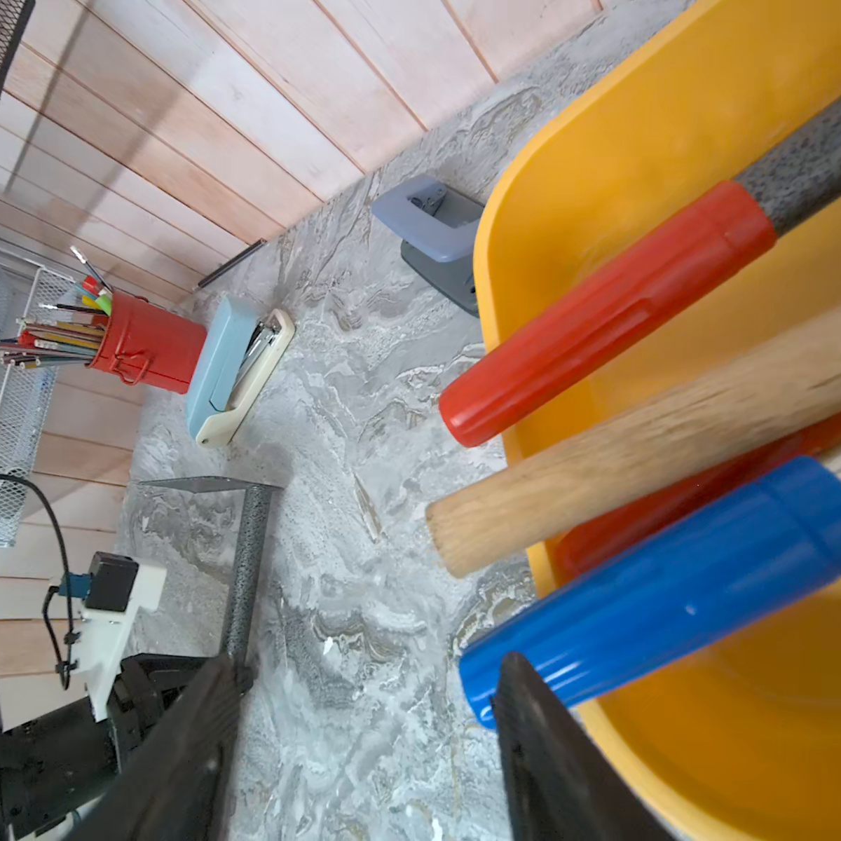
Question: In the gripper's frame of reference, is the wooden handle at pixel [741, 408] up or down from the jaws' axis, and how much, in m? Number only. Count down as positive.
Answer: -0.035

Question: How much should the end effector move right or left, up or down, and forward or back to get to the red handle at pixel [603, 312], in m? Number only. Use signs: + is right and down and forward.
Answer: (0.074, -0.048, 0.086)

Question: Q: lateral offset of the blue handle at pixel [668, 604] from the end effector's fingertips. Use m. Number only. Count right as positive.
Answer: 0.075

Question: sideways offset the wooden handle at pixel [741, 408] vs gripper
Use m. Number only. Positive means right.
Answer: 0.096

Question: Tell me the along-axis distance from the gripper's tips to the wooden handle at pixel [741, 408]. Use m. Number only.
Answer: 0.048

